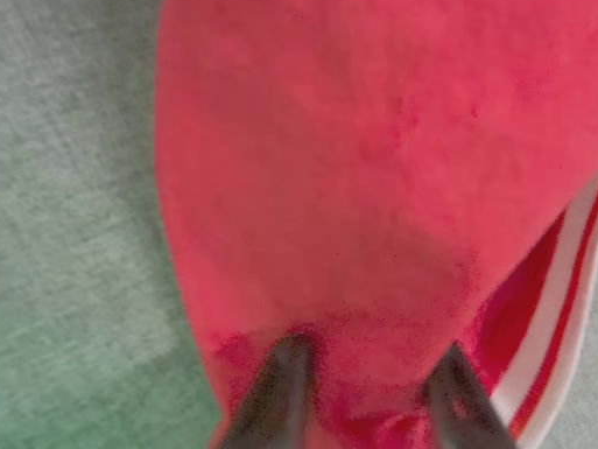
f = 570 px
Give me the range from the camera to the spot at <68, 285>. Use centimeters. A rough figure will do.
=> 9 centimeters
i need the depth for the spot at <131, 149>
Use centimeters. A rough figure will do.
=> 10 centimeters
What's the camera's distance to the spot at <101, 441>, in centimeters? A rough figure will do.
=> 9 centimeters
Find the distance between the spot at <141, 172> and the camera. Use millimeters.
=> 96 millimeters
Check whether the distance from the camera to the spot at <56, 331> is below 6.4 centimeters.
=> Nope
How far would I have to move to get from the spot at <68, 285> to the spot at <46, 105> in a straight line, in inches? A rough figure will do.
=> 1 inch
